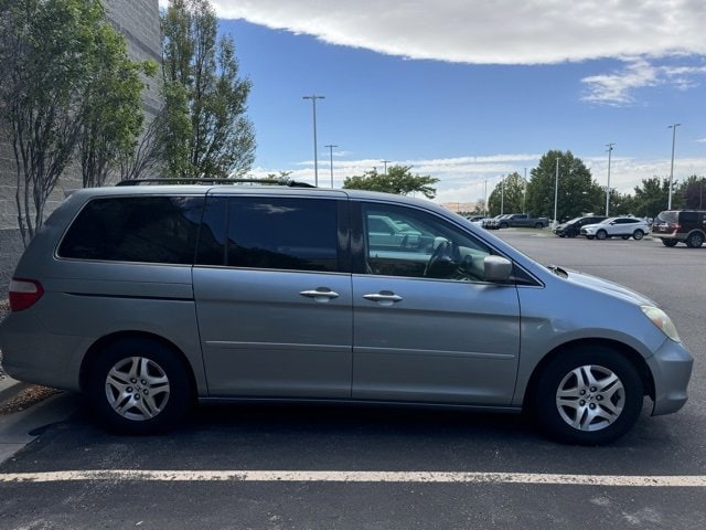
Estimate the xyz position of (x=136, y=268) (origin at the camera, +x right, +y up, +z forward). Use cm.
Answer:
(-153, -3, 393)

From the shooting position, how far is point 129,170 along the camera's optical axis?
1068cm

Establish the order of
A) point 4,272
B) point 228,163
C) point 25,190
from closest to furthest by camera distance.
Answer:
point 25,190 < point 4,272 < point 228,163

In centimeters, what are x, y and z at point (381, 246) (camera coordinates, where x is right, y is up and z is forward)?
(20, 13, 391)

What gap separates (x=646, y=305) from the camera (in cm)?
394

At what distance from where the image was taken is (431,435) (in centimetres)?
405

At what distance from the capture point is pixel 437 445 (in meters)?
3.88

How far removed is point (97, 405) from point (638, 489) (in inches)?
142

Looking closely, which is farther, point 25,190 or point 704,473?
point 25,190

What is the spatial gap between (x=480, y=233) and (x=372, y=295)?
0.91 m

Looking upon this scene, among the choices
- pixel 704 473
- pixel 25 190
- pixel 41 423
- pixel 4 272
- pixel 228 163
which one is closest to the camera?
pixel 704 473

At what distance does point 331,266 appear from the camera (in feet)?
12.6

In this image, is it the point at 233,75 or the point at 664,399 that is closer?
the point at 664,399

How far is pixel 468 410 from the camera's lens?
3895 millimetres

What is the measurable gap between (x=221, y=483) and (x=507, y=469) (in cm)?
179

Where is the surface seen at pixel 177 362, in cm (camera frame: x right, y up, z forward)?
(-124, -69, 395)

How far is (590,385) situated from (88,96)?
6804 millimetres

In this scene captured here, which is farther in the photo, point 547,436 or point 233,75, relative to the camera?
point 233,75

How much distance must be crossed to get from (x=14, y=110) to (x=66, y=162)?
1.11 m

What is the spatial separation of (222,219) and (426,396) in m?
1.91

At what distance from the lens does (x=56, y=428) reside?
13.7ft

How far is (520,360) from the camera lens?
12.3ft

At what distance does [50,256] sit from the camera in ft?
13.2
